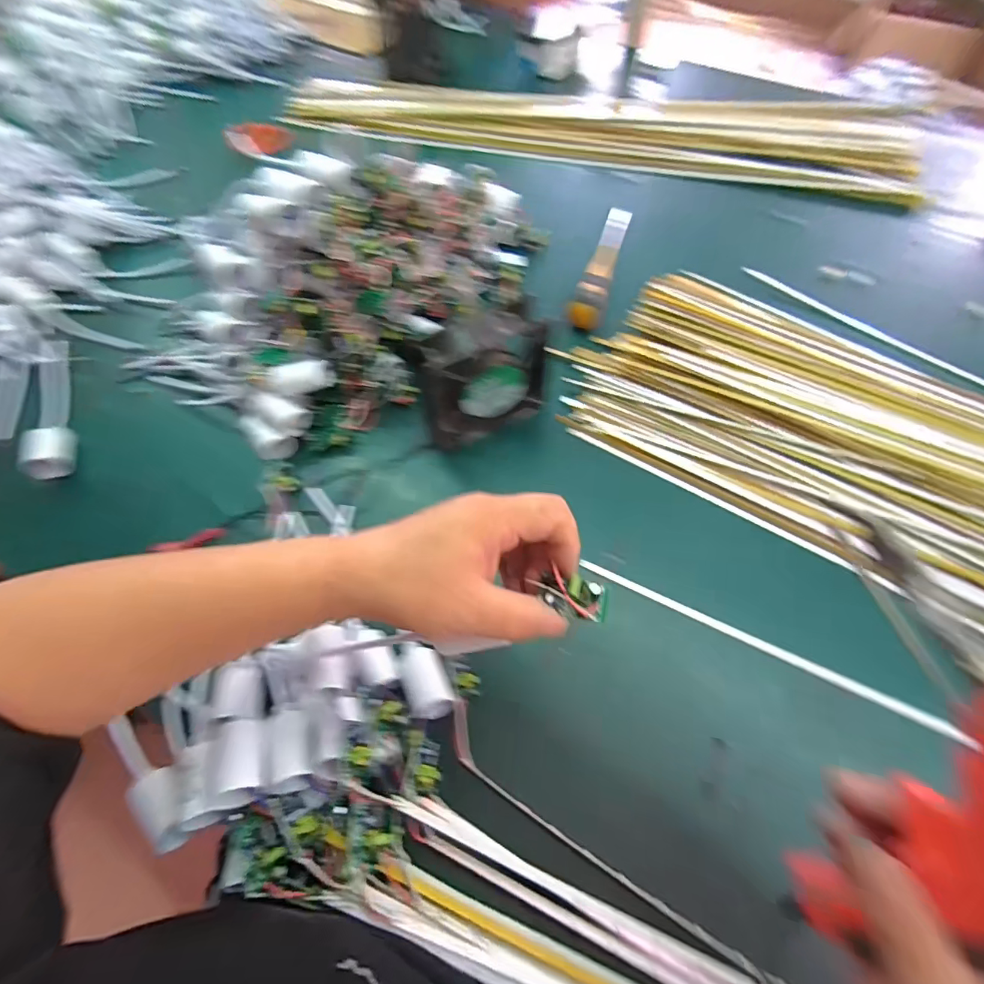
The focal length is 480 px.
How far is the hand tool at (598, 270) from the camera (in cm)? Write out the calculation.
Edge pixels: (618, 209), (577, 332)
True size parallel to the image plane ≈ 16.1 cm
Size in the image = sqrt((618 - 577)^2 + (332 - 209)^2) = 130 px
Distance from the camera = focal length * true size / size in the image = 480 * 16.1 / 130 = 59.4 cm
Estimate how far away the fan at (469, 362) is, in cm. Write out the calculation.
Edge pixels: (416, 386), (549, 332)
True size parallel to the image plane ≈ 13.3 cm
Size in the image = sqrt((549 - 416)^2 + (386 - 332)^2) = 144 px
Distance from the camera = focal length * true size / size in the image = 480 * 13.3 / 144 = 44.3 cm
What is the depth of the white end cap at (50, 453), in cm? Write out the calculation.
Edge pixels: (17, 453), (77, 453)
True size parallel to the image plane ≈ 5.9 cm
Size in the image = 77 - 17 = 60 px
Distance from the camera = focal length * true size / size in the image = 480 * 5.9 / 60 = 47.2 cm
